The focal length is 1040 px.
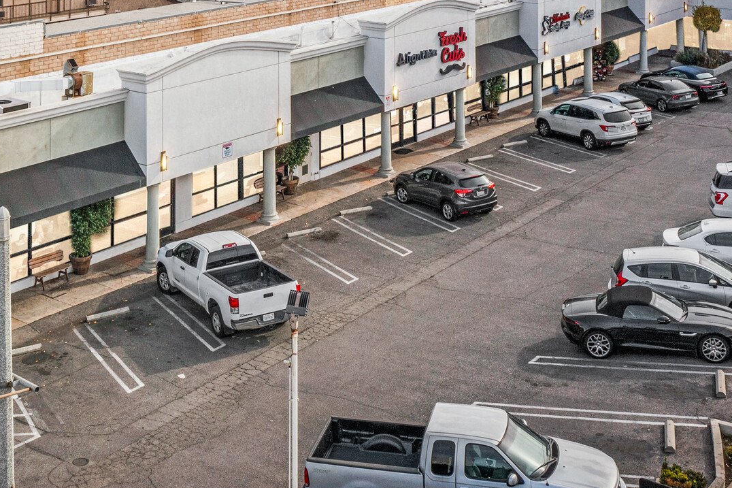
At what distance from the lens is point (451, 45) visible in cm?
4082

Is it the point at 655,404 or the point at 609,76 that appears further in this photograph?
the point at 609,76

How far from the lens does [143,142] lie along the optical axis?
29.7m

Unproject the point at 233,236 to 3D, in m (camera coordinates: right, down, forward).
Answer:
(-3.68, -0.21, 28.82)

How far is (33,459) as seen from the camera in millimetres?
21008

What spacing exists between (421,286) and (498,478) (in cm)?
1261

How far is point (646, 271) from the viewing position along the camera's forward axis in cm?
2814

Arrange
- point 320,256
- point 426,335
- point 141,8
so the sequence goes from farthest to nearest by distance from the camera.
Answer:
point 141,8 → point 320,256 → point 426,335

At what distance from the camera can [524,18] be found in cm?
4630

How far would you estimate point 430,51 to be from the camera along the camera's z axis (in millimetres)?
39801

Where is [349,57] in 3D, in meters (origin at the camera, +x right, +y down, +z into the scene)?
(-0.61, -6.73, 37.48)

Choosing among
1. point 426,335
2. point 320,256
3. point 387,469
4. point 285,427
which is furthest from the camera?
point 320,256

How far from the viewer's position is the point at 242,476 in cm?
2056

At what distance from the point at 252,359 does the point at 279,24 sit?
68.4 feet

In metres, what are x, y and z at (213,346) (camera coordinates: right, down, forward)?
(-3.87, 2.60, 26.45)

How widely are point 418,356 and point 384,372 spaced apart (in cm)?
125

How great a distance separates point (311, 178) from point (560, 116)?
40.1 ft

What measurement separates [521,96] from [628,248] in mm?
19069

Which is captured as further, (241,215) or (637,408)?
(241,215)

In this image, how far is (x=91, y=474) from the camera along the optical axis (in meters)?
20.5

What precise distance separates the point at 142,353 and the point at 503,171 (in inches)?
764

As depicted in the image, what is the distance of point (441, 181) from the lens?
3605cm

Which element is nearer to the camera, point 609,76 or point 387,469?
point 387,469
